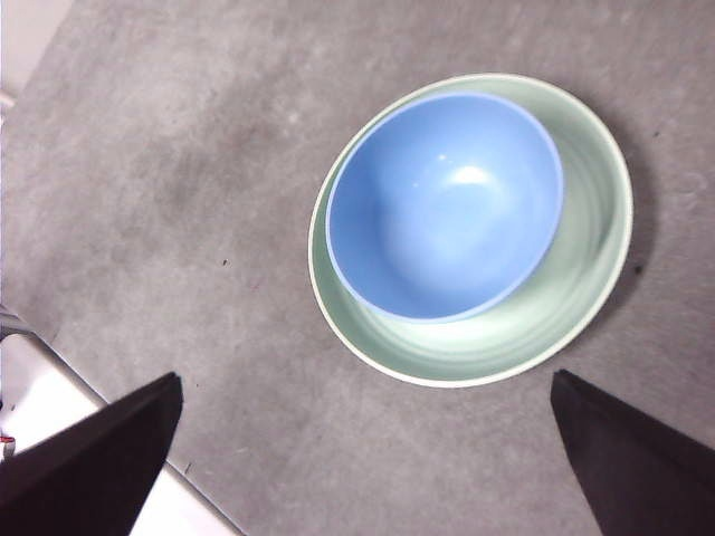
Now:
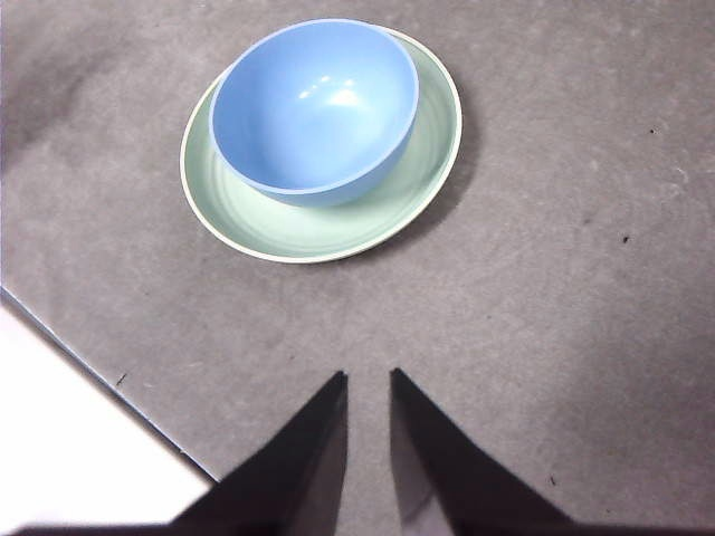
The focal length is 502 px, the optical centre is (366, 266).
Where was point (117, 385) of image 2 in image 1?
[186, 473]
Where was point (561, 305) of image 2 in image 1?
[569, 359]
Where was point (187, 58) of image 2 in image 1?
[202, 151]
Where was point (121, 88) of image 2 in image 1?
[156, 192]
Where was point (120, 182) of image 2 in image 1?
[166, 283]
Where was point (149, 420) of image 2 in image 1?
[213, 504]
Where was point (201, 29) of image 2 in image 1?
[210, 119]
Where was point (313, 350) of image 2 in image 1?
[336, 428]
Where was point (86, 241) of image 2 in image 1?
[149, 342]
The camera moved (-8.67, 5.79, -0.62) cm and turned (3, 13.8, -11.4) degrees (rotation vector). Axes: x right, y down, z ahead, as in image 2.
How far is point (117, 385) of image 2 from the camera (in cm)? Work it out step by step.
In image 1: (186, 473)
Lens distortion: small
Corrected for the turn = (186, 473) rotated by (-3, -13.8, 11.4) degrees = (-22, 477)
Parallax in x = -22 - 117 = -139 px
Pixels from centre = -22 - 366 = -388 px
Depth = (focal length * move right - pixels from centre * move ahead) / parallax = (502 * (-8.67) - (-388) * (-0.62)) / (-139) = (-4352.34 - 240.56) / (-139) = -4592.9 / (-139) = 33.0 cm
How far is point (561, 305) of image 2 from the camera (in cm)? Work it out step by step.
In image 1: (569, 359)
Lens distortion: small
Corrected for the turn = (569, 359) rotated by (-3, -13.8, 11.4) degrees = (418, 405)
Parallax in x = 418 - 561 = -143 px
Pixels from centre = 418 - 366 = 52 px
Depth = (focal length * move right - pixels from centre * move ahead) / parallax = (502 * (-8.67) - 52 * (-0.62)) / (-143) = (-4352.34 - (-32.24)) / (-143) = -4320.1 / (-143) = 30.2 cm
